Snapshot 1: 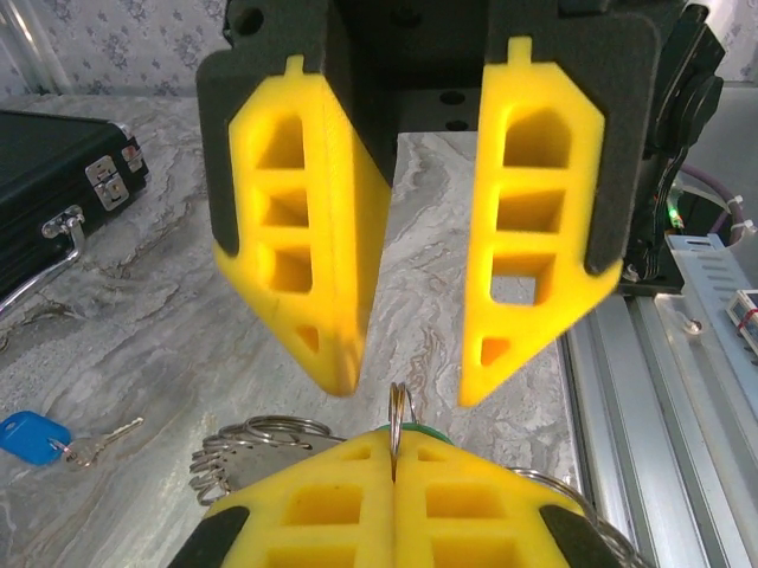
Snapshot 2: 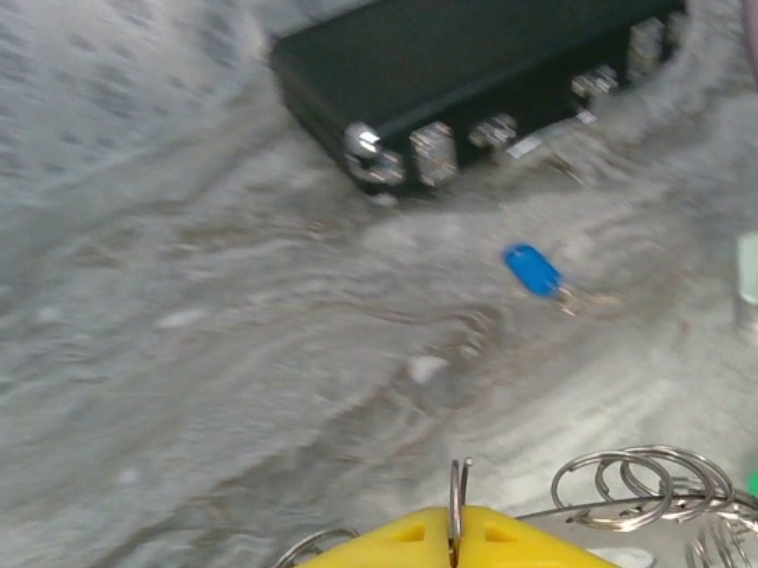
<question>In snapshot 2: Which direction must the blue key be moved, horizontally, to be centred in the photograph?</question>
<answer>Left</answer>
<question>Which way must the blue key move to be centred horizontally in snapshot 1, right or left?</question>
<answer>Right</answer>
